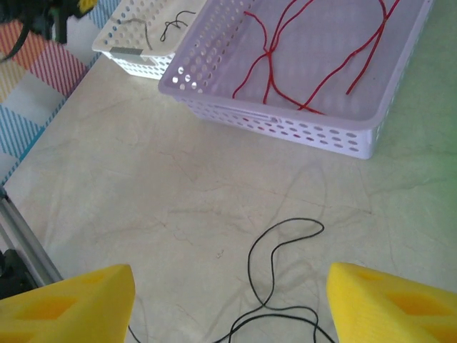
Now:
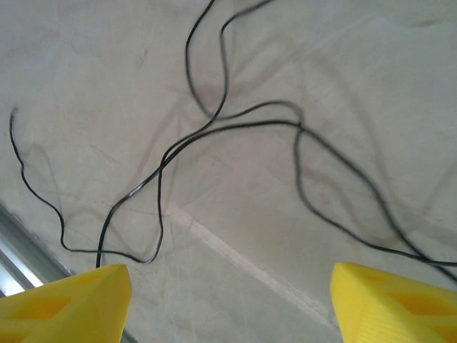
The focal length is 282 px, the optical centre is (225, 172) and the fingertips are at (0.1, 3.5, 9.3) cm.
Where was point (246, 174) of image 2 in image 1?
out of view
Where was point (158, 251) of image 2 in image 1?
out of view
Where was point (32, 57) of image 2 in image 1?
[144, 234]
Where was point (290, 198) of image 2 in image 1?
out of view
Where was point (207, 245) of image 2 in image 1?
out of view
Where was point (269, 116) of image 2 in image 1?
[298, 312]
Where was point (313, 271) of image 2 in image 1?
out of view
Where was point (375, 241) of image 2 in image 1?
out of view
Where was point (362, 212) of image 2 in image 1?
out of view
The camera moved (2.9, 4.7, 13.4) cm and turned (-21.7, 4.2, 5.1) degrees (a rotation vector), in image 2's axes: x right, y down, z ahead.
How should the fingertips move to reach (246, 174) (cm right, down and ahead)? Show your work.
Match in image 1: out of view, so can't triangulate
Depth by eye: about 15.8 cm
Right of the camera = (x - centre x) * depth / focal length = (246 - 225) * 15.8 / 282 = 1.2 cm
Down from the camera = (y - centre y) * depth / focal length = (174 - 172) * 15.8 / 282 = 0.1 cm
Offset = (right, down, depth) - fingertips = (1.2, 0.1, 15.8) - (0.1, 3.5, 9.3) = (1.1, -3.4, 6.5) cm
Between the fingers? no
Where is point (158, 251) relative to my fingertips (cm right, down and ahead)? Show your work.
Match in image 1: out of view, so can't triangulate
Depth by eye: about 16.8 cm
Right of the camera = (x - centre x) * depth / focal length = (158 - 225) * 16.8 / 282 = -4.0 cm
Down from the camera = (y - centre y) * depth / focal length = (251 - 172) * 16.8 / 282 = 4.7 cm
Offset = (right, down, depth) - fingertips = (-4.0, 4.7, 16.8) - (0.1, 3.5, 9.3) = (-4.1, 1.2, 7.5) cm
Between the fingers? no
